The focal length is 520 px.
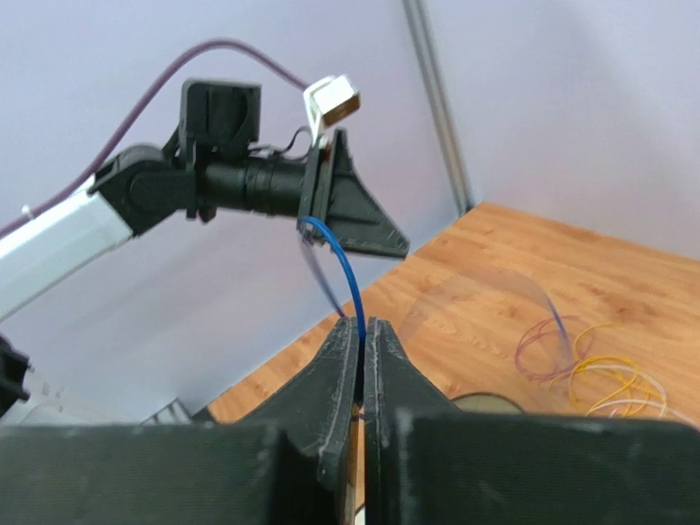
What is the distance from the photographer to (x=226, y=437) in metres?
0.034

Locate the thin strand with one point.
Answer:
(345, 267)

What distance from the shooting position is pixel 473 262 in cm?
97.7

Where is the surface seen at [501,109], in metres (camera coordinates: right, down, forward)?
(0.275, -0.277, 0.946)

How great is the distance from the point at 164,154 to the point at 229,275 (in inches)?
18.90

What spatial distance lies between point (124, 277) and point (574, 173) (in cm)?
76.7

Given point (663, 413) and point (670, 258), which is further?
point (670, 258)

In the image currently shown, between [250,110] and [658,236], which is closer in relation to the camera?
[250,110]

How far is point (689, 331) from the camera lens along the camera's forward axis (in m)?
0.692

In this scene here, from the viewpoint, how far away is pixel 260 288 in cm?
96.6

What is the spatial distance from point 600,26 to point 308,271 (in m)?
0.621

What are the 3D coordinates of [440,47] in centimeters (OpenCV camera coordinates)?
(16.9, -40.1, 97.7)

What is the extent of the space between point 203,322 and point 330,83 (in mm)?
563

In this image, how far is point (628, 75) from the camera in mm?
717

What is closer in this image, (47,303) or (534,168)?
(47,303)

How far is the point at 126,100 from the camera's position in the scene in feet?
2.509

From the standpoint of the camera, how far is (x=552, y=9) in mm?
753

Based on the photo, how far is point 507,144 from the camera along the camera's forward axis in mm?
980
